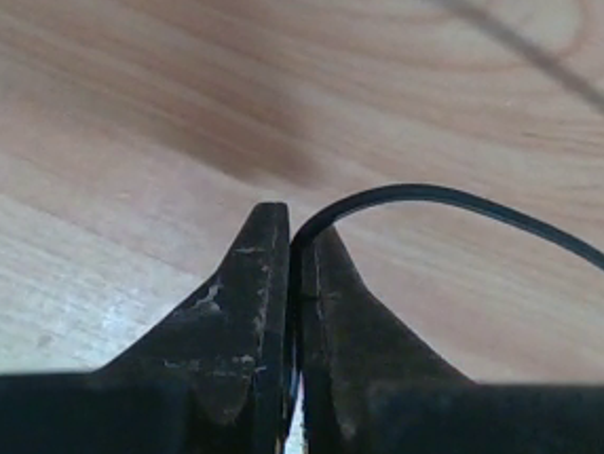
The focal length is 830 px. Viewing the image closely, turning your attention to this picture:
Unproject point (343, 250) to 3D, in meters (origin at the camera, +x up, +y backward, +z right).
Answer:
(-0.003, -0.125, 0.006)

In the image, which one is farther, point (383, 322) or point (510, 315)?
point (510, 315)

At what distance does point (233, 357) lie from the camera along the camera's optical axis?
0.085 meters

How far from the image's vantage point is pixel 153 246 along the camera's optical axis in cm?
16.0

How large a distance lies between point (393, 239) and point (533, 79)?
0.043 m

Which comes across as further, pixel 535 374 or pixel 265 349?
pixel 535 374

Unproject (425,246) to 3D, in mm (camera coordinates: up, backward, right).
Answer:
(-4, -175, 26)

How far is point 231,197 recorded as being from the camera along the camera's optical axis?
0.159 metres

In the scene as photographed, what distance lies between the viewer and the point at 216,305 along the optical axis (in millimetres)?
100

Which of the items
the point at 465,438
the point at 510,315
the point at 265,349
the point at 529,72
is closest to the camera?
the point at 465,438

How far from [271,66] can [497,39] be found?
0.044 metres

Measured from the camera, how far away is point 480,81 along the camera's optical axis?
0.520ft

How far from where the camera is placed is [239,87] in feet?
0.484

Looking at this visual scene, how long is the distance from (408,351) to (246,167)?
0.249 feet

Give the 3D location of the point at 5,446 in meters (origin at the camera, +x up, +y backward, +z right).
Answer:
(-0.008, -0.033, -0.012)

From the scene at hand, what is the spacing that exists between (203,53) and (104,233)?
39mm

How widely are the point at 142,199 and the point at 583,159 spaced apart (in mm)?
92

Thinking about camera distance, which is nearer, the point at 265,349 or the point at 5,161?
the point at 265,349

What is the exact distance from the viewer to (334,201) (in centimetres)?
16.4

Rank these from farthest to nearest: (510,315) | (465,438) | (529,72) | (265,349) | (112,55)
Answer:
1. (510,315)
2. (529,72)
3. (112,55)
4. (265,349)
5. (465,438)

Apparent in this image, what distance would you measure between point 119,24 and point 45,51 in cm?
1.3

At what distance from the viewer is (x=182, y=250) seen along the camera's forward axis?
162mm

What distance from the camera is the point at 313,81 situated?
15.0cm
